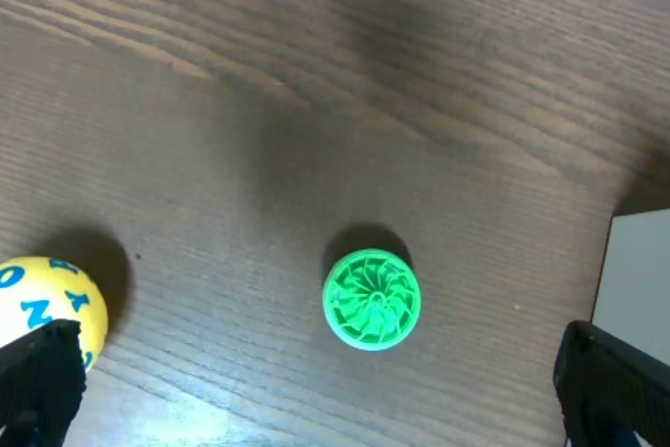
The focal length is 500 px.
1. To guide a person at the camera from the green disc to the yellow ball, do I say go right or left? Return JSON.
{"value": "left"}
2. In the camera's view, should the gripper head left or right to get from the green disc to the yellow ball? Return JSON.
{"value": "left"}
